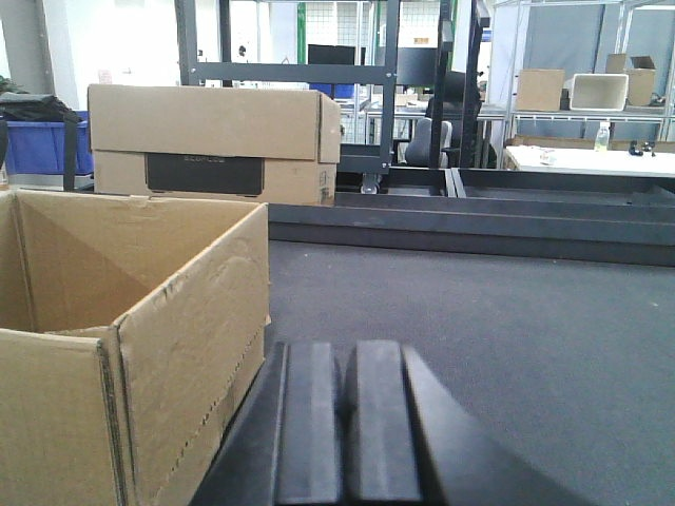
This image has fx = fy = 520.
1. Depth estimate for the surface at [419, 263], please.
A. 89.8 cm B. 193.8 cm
A
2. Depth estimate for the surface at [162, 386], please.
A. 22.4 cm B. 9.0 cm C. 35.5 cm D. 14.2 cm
C
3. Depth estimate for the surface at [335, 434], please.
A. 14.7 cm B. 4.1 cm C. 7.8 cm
C
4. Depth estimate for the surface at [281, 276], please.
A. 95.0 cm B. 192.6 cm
A
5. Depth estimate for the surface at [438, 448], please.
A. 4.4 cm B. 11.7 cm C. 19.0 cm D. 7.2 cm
D
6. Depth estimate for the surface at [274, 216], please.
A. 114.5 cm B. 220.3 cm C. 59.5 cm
A
